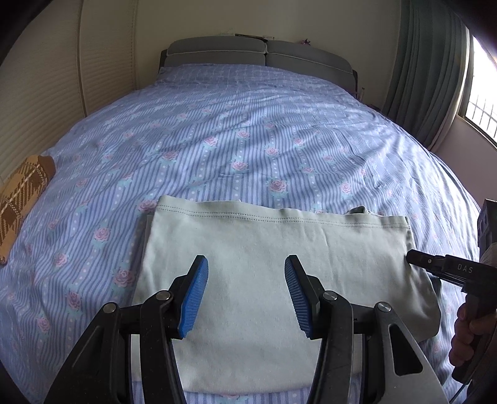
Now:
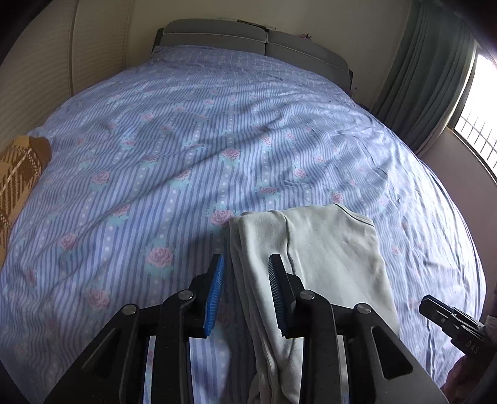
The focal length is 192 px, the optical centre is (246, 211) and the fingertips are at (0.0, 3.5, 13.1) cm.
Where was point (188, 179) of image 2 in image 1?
[131, 178]
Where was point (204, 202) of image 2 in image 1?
[139, 195]
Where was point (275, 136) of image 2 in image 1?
[222, 136]
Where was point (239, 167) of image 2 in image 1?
[174, 165]
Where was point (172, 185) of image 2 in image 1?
[118, 183]
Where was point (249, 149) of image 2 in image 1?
[188, 149]
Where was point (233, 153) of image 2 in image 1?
[171, 155]
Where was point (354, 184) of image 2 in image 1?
[309, 171]
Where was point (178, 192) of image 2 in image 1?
[123, 188]
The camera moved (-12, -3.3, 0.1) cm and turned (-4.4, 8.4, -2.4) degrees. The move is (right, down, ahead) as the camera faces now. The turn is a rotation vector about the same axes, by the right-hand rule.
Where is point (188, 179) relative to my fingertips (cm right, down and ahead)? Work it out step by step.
Match in image 1: (131, 178)
Lens distortion: too large to triangulate
Estimated depth: about 18.9 cm
Right of the camera: about -6.0 cm
Down from the camera: about -3.3 cm
From the fingertips = (right, down, depth) - fingertips = (-6.0, -3.3, 18.9) - (0.0, 3.5, 13.1) = (-6.0, -6.8, 5.8) cm
Between the fingers? no
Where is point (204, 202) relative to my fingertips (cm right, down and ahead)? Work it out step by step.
Match in image 1: (139, 195)
Lens distortion: too large to triangulate
Estimated depth: about 18.7 cm
Right of the camera = (x - centre x) * depth / focal length = (204 - 246) * 18.7 / 192 = -4.1 cm
Down from the camera = (y - centre y) * depth / focal length = (202 - 211) * 18.7 / 192 = -0.9 cm
From the fingertips = (right, down, depth) - fingertips = (-4.1, -0.9, 18.7) - (0.0, 3.5, 13.1) = (-4.1, -4.4, 5.6) cm
Between the fingers? no
